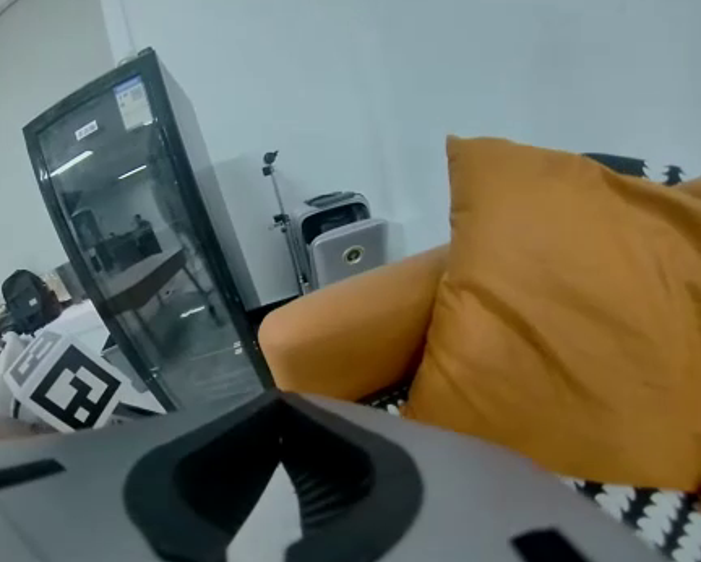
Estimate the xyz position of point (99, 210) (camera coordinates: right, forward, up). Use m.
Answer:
(-0.550, 0.354, 0.161)

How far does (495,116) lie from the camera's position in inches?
21.90

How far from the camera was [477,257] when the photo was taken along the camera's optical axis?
0.257 m

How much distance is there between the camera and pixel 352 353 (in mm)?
314

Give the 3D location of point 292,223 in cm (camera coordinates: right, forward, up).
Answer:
(-22.3, 93.4, 23.0)

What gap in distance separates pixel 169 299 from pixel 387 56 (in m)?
1.122

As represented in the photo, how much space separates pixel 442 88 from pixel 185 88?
0.988 meters

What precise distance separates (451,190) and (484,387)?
22.6 cm

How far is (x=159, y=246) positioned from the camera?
44.5cm

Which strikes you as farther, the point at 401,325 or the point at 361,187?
the point at 361,187

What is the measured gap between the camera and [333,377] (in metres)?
0.321

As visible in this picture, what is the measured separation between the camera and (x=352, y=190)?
1.114 metres

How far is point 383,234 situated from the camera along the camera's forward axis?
85.6 cm

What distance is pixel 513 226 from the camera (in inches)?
9.35

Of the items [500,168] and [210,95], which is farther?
[210,95]

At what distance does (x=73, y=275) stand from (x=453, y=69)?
2.089m

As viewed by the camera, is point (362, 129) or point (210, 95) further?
point (362, 129)

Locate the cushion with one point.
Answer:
(593, 299)
